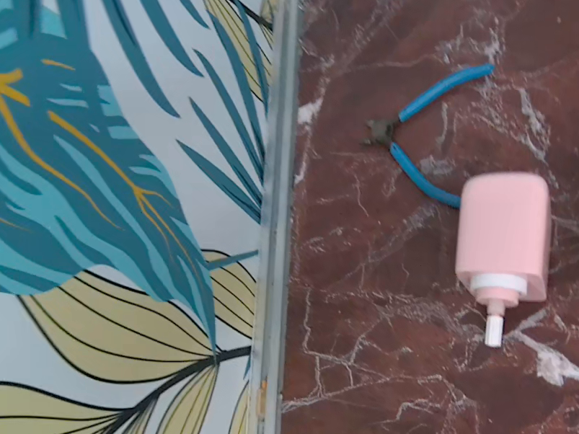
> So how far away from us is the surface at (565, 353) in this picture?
About 31.1 centimeters.
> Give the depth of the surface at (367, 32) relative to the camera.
About 50.4 centimeters.
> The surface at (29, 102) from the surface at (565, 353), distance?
About 39.0 centimeters.
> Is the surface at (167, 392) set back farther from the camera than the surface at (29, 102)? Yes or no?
Yes.
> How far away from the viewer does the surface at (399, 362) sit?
About 37.0 centimeters.
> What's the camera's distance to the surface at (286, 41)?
About 58.6 centimeters.
